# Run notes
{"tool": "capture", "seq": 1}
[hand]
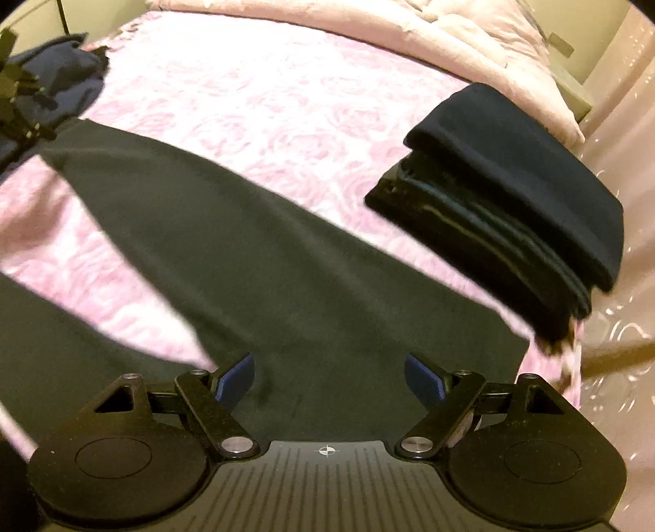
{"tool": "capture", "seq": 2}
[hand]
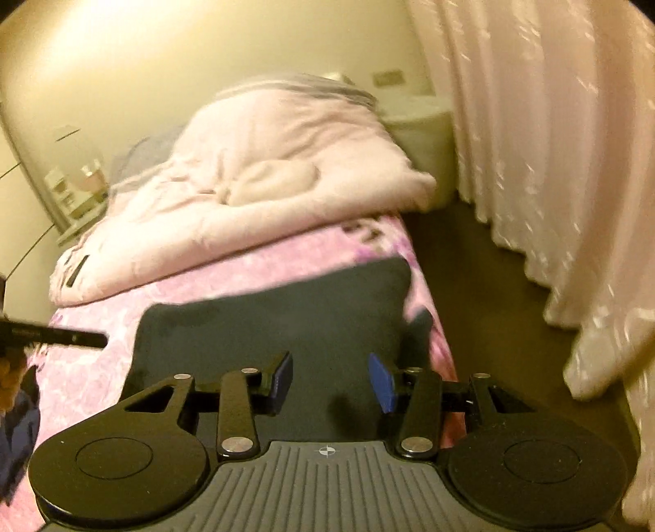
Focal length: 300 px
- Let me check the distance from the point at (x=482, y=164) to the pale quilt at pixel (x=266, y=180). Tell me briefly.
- About 0.897 m.
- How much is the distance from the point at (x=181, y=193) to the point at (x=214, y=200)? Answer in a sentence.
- That's roughly 0.180 m.
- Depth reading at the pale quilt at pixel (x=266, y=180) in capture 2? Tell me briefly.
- Somewhere near 0.797 m.
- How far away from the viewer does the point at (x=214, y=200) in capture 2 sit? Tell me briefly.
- Somewhere near 0.847 m.
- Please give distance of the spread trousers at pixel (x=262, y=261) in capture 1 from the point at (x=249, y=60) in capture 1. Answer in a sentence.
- My estimate is 0.487 m.
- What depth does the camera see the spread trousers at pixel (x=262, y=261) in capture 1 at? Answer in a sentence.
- The spread trousers at pixel (x=262, y=261) in capture 1 sits about 0.327 m away.
